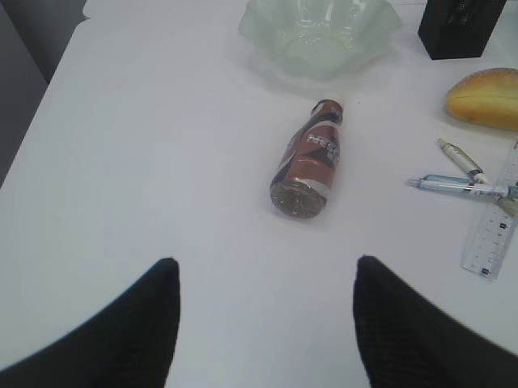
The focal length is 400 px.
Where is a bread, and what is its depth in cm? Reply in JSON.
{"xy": [484, 99], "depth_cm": 45.3}
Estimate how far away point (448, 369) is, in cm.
6.5
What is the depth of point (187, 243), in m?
0.401
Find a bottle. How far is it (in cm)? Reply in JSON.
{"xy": [303, 181], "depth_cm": 36.9}
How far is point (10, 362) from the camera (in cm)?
33.9
